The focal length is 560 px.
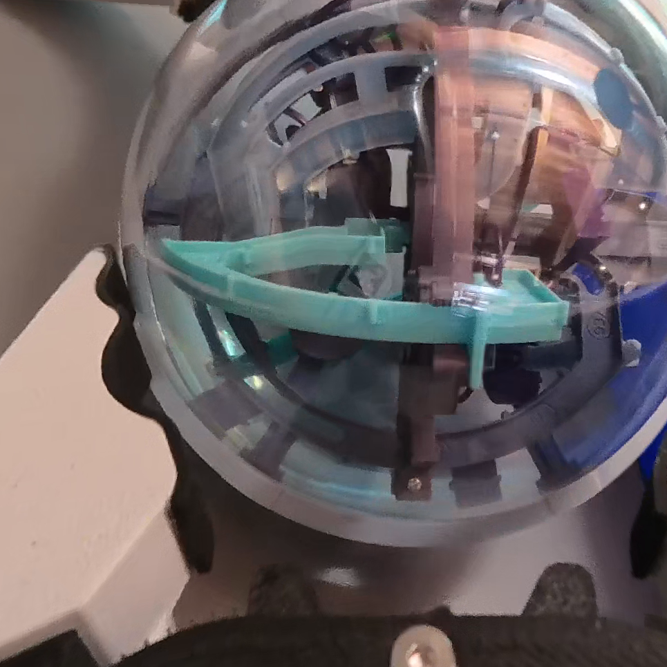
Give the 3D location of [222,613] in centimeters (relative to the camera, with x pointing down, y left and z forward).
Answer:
(7.3, 2.7, 16.6)

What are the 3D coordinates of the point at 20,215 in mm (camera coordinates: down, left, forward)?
(-46, 114, 227)

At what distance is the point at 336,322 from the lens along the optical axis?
9.7cm

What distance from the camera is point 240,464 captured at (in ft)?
0.392

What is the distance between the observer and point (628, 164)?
9.7 cm

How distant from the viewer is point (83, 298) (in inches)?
4.32

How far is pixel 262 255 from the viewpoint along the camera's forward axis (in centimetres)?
10.4

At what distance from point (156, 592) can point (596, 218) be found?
0.296 feet

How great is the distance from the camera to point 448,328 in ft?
0.309

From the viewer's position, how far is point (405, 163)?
9.9 cm

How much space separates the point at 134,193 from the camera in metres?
0.119

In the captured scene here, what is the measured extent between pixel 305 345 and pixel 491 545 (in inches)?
4.92

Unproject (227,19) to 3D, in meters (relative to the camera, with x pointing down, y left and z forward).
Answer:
(-0.064, 0.020, 0.110)

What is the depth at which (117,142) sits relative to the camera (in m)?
0.264
